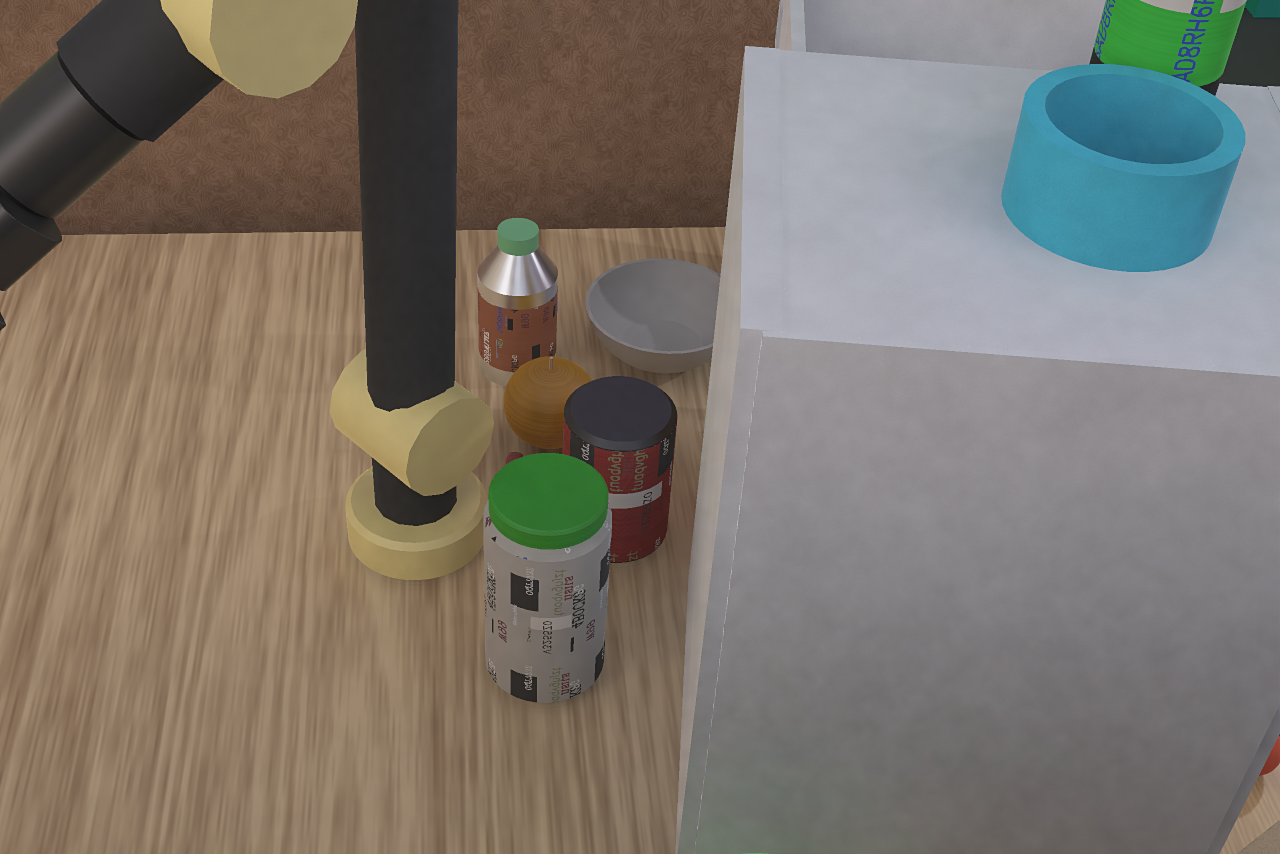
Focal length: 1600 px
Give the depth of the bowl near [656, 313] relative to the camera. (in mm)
1286
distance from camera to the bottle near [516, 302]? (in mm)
1167
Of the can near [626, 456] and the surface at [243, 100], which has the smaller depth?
can near [626, 456]
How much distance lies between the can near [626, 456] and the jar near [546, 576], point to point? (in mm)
133
